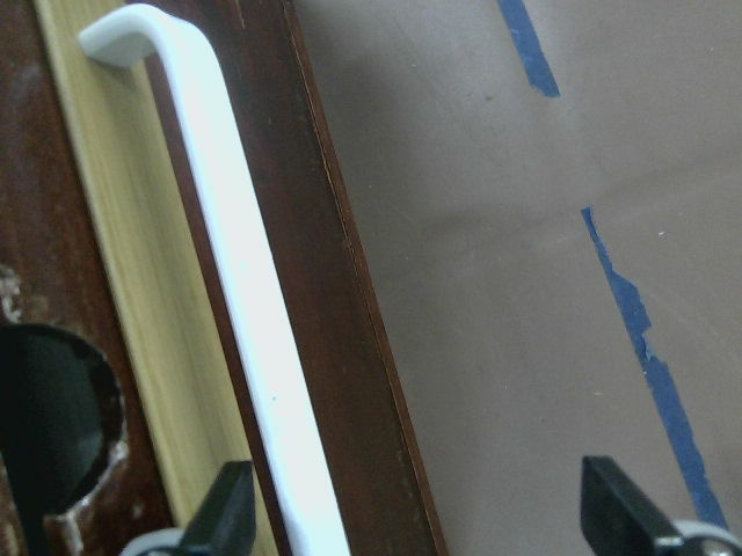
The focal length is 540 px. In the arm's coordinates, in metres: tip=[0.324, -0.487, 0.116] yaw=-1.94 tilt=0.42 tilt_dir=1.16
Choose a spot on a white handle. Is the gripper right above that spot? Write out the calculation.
White handle: at (251, 312)
Spot straight below the gripper: (495, 378)
Error right in the image ≈ -0.014 m
Error up in the image ≈ 0.057 m
Image right, in the arm's axes = (cos(yaw), sin(yaw)) = (cos(-1.94), sin(-1.94)) = (-0.361, -0.933)
Image up, in the arm's axes = (-sin(yaw), cos(yaw)) = (0.933, -0.361)
Move = error right · image right + error up · image up = -0.014 · (-0.361, -0.933) + 0.057 · (0.933, -0.361) = (0.058, -0.008) m
Target = tip + move = (0.324, -0.487) + (0.058, -0.008) = (0.382, -0.495) m
Length of the move = √(0.058² + (-0.008)²) = 0.059 m
Lined up (within 0.02 m)? 0.059 ≥ 0.02, so no
